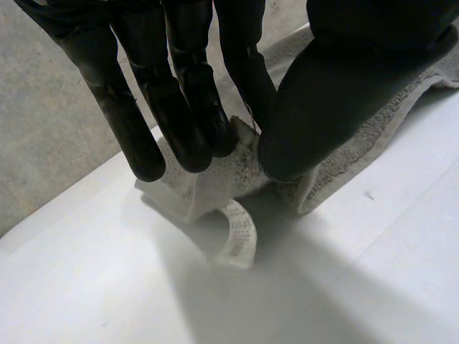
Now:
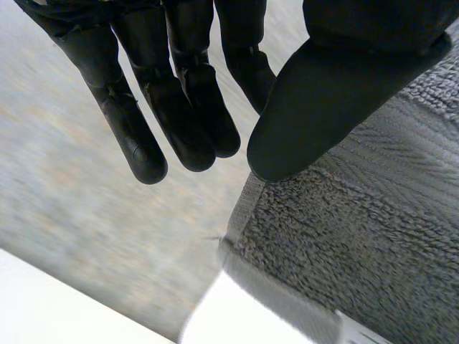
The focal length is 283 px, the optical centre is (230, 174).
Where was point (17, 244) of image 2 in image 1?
out of view
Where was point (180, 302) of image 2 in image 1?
[14, 199]
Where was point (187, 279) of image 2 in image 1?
[31, 176]
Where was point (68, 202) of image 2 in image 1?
out of view
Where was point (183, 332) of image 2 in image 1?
[7, 235]
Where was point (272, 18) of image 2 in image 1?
out of view
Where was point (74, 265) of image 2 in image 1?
out of view
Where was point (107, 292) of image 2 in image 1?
out of view
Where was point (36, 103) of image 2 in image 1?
out of view
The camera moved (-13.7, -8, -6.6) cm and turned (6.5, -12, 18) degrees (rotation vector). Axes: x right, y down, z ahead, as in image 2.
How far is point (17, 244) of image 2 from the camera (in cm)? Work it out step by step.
Match in image 1: out of view, so can't triangulate
Estimated depth: about 55.6 cm
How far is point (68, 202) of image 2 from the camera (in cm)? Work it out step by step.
Match in image 1: out of view, so can't triangulate
Estimated depth: about 58.0 cm
